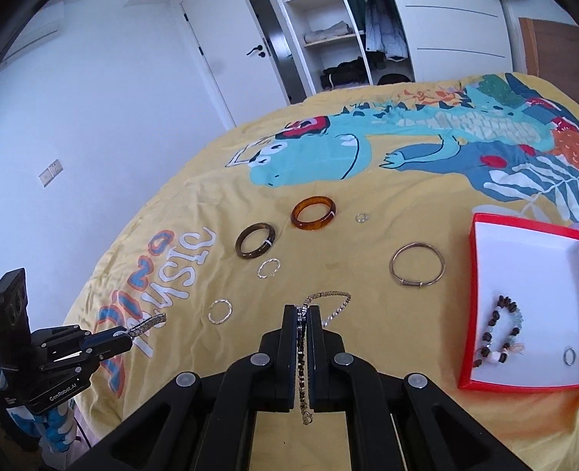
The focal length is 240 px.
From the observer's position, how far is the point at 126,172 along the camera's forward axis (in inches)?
55.91

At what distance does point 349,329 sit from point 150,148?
1965 millimetres

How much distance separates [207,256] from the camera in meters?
0.42

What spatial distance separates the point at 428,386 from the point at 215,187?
65.4 cm

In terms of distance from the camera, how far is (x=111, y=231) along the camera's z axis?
4.366ft

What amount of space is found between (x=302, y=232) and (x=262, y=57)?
5.810 ft

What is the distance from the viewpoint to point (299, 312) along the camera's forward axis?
11.1cm

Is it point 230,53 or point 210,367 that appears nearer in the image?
point 210,367

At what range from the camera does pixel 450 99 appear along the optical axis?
2.027ft

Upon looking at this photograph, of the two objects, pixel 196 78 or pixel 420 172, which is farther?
pixel 196 78

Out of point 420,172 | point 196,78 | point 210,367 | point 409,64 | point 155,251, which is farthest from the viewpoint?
point 196,78

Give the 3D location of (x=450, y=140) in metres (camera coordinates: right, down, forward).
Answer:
(0.365, -0.228, 0.426)

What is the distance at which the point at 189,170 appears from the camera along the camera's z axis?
912 millimetres

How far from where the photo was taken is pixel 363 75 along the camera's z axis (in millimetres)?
1270

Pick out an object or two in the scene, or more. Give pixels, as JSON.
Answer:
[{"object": "beaded bracelet", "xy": [497, 336]}, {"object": "red box", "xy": [528, 223]}, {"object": "amber bangle", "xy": [313, 214]}, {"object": "dark brown bangle", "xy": [254, 241]}, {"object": "silver chain necklace", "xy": [336, 305]}, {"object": "tiny ring", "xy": [361, 218]}]

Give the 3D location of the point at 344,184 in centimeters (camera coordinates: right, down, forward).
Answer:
(10.3, -9.6, 43.2)

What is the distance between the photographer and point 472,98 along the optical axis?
589 mm

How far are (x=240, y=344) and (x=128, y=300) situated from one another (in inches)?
11.93
